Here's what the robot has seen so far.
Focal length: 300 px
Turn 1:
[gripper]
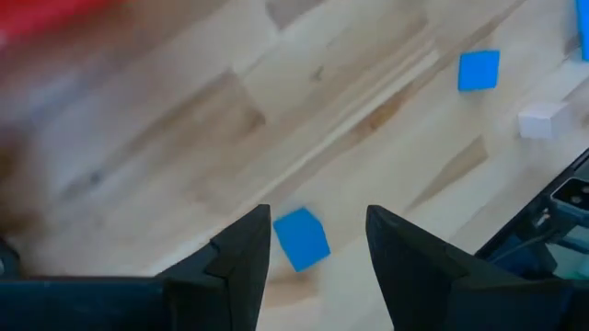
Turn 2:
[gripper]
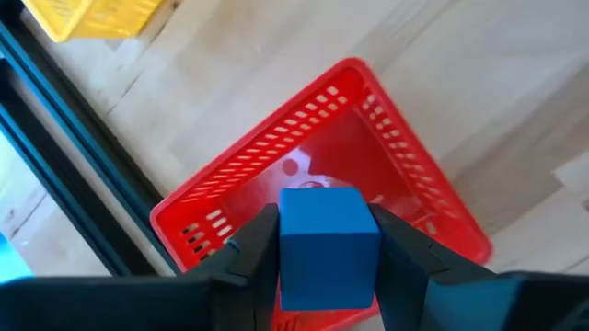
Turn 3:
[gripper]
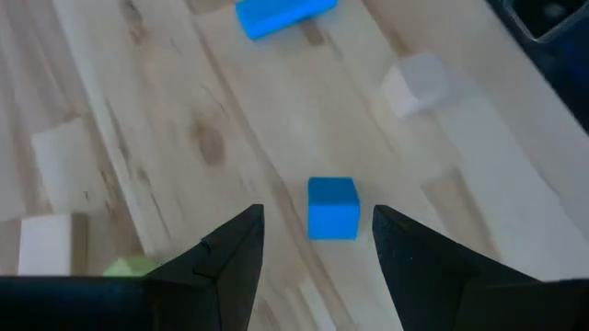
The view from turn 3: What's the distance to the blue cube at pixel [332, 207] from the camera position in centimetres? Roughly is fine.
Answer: 18
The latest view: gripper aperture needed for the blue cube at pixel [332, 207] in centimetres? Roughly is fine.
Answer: 3
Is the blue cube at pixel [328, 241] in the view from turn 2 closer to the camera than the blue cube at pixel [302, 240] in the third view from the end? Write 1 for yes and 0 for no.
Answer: 1
